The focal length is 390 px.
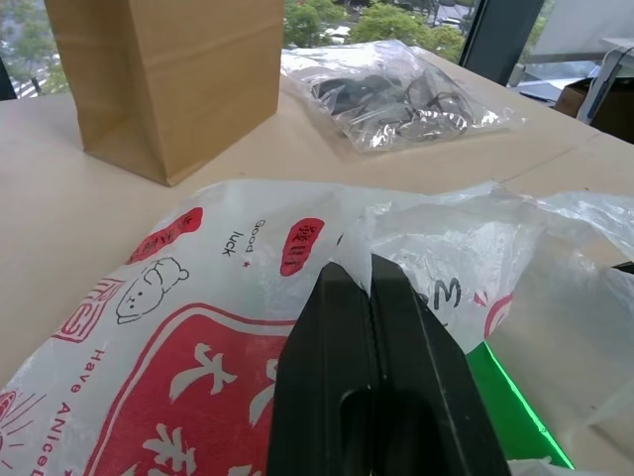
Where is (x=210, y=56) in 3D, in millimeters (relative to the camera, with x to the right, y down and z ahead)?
(-88, -152, 321)

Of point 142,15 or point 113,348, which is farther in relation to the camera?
point 142,15

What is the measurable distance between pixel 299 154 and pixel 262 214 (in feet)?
0.819

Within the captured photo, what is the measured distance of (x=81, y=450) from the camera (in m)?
0.115

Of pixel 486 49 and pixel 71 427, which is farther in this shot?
pixel 486 49

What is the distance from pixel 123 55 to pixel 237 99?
0.428 feet

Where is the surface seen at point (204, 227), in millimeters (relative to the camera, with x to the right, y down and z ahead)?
(-47, -5, 162)

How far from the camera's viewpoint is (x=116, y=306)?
0.146 metres

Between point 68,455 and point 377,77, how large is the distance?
45.4cm

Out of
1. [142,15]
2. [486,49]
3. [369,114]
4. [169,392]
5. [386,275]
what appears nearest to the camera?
[386,275]

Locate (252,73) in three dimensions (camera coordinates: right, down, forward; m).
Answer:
(-0.064, -0.163, 0.382)

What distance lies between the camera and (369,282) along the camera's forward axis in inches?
2.99

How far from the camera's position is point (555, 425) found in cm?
19.3

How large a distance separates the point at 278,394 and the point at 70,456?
98mm

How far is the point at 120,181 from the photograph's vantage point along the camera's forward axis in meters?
0.336

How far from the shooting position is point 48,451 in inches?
4.67

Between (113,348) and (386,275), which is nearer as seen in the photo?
(386,275)

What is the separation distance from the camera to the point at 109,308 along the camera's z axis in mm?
146

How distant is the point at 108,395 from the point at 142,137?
0.237 m

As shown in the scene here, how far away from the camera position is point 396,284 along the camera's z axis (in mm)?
75

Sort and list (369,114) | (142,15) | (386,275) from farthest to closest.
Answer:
(369,114), (142,15), (386,275)

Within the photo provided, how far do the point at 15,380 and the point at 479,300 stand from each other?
0.162 metres

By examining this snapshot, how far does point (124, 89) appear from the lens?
27.9cm
